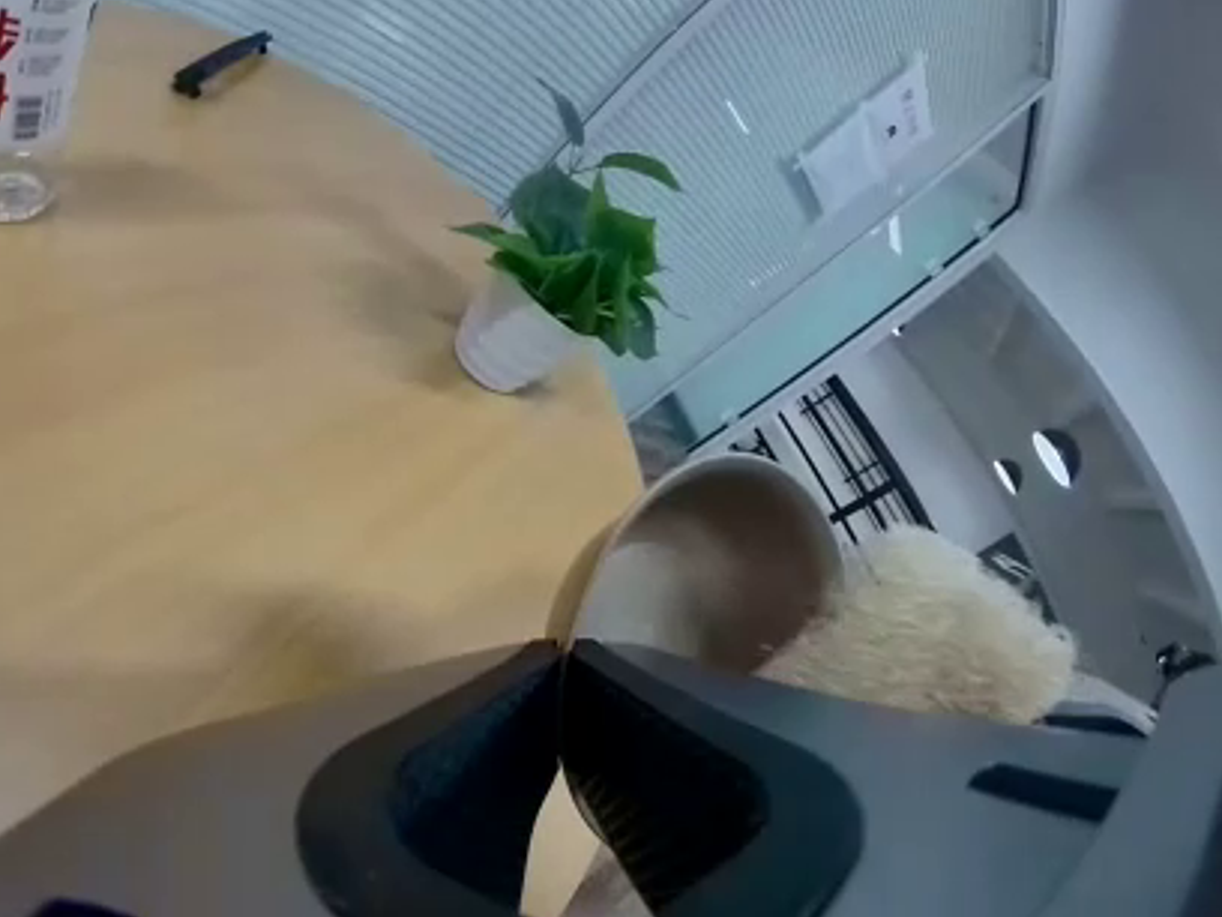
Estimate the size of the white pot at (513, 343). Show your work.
Actual span ≈ 8.7 cm
Edge pixels: (467, 307), (547, 374)
Span in pixels = √((547 − 467)² + (374 − 307)²) = 104 px
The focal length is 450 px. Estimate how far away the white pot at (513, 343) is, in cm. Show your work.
Distance = focal length × actual span ÷ span in pixels = 450 × 8.7 ÷ 104 = 37.6 cm
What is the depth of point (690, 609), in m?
0.149
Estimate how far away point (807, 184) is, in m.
1.148
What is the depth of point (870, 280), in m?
1.897
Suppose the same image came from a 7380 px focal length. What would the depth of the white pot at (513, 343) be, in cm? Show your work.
Distance = focal length × actual span ÷ span in pixels = 7380 × 8.7 ÷ 104 = 617.4 cm
